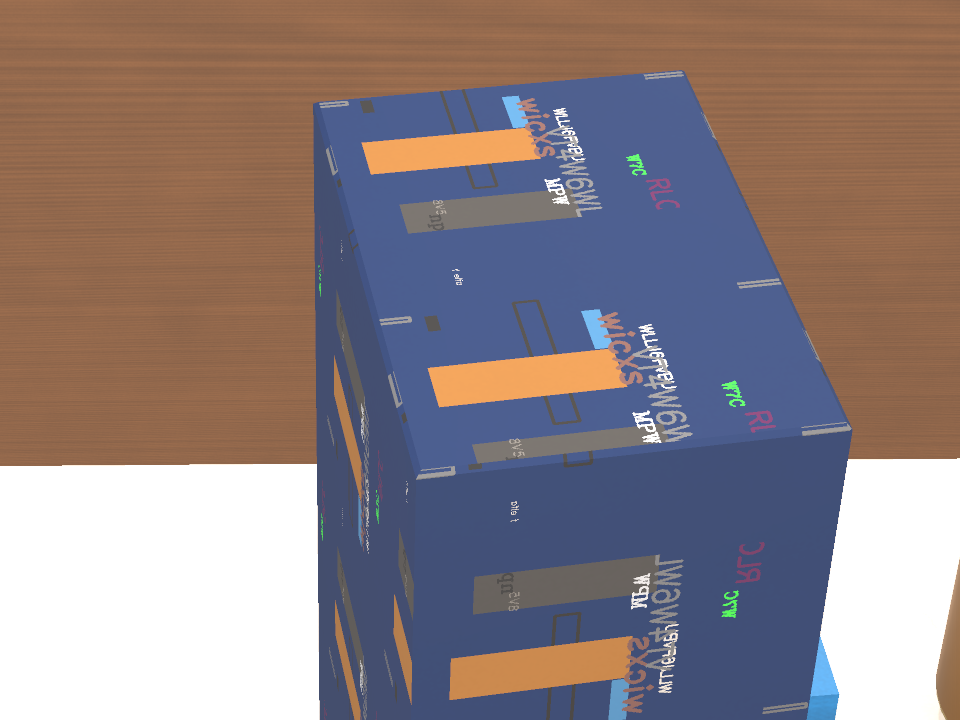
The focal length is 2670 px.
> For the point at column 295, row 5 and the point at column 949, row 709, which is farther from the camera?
The point at column 295, row 5.
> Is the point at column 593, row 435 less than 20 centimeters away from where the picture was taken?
No.
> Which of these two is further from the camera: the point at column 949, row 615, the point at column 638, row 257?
The point at column 949, row 615.
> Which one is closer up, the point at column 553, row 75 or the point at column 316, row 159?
The point at column 316, row 159.
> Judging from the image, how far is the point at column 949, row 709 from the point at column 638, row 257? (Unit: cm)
Approximately 20.0 centimeters.
